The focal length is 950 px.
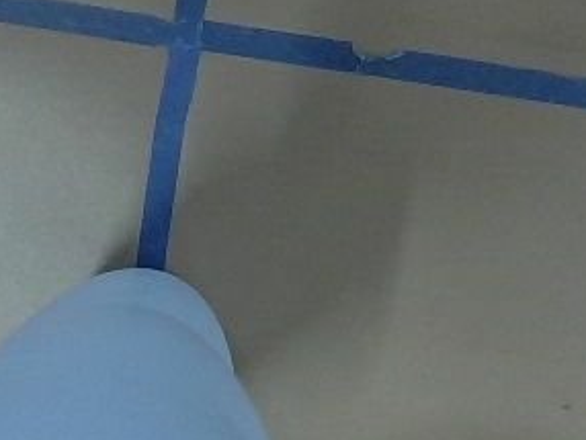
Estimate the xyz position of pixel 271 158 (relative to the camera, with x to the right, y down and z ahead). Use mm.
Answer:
(-7, -21, 321)

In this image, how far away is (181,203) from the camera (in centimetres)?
32.4

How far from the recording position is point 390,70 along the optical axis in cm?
31.5

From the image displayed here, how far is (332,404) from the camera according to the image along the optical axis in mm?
340

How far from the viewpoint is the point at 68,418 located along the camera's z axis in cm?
13.4

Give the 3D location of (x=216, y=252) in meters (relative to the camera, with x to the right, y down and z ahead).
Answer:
(-0.027, 0.011, 0.328)

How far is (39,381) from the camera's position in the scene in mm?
150

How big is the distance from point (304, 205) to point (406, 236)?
1.43 inches

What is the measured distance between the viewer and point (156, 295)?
10.90 inches

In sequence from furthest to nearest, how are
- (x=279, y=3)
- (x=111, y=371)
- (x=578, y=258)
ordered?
(x=578, y=258) → (x=279, y=3) → (x=111, y=371)

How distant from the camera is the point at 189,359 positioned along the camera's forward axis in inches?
8.01

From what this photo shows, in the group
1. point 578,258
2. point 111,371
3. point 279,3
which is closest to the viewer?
point 111,371

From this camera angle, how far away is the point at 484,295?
33.2cm

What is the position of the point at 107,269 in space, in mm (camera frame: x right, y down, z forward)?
(-65, 17, 328)

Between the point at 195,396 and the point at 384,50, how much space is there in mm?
173

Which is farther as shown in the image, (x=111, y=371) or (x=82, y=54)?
(x=82, y=54)

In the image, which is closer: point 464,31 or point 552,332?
point 464,31

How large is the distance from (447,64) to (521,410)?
0.125m

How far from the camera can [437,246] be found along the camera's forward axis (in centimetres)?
32.8

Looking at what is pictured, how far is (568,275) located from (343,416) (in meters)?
0.092

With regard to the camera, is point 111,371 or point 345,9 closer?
point 111,371

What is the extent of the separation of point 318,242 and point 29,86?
0.362 ft

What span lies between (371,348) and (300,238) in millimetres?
47
